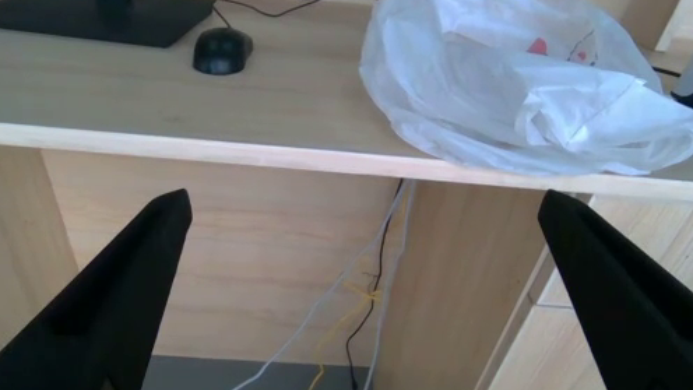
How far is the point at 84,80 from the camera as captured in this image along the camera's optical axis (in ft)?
1.288

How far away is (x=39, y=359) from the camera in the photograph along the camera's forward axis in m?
0.068

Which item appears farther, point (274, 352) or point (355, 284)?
point (274, 352)

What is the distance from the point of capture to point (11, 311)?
2.610ft

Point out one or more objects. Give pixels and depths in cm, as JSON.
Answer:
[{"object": "bag", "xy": [531, 76], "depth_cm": 24.4}]

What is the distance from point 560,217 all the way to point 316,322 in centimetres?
100.6

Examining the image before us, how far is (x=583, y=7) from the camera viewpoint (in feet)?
1.557

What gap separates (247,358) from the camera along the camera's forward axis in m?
1.173

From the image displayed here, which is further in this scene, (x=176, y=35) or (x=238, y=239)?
(x=238, y=239)

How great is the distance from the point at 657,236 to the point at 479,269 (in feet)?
0.659

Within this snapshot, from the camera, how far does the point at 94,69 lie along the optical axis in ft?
1.369

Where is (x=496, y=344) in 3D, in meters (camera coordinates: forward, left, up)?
(0.490, -0.163, -0.164)

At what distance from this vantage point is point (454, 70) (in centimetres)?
30.4

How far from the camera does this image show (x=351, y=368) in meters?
1.153

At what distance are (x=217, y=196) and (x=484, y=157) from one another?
0.681m

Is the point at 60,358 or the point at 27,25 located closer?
the point at 60,358

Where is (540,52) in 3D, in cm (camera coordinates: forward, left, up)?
(50.9, -20.9, 15.4)

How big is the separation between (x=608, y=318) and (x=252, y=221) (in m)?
0.875
